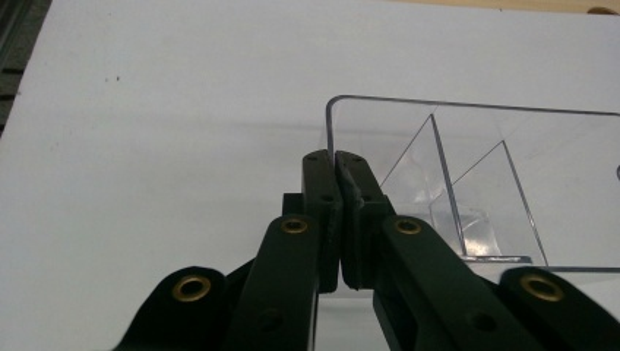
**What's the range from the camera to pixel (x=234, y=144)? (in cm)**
22.9

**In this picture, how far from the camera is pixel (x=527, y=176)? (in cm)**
24.3

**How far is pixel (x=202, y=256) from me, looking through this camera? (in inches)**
7.9

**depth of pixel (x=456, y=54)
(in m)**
0.280

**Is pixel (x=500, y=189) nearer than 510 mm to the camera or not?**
Yes

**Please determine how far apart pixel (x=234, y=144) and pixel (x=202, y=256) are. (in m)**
0.081

